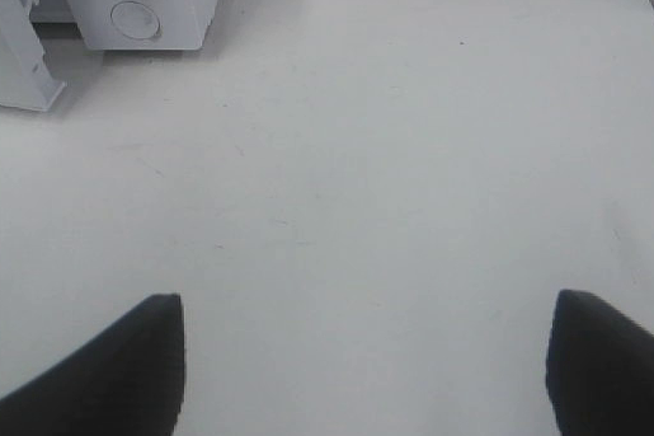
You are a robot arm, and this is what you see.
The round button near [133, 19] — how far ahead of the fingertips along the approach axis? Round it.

Roughly 40cm.

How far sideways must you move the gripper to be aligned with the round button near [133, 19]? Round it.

17cm left.

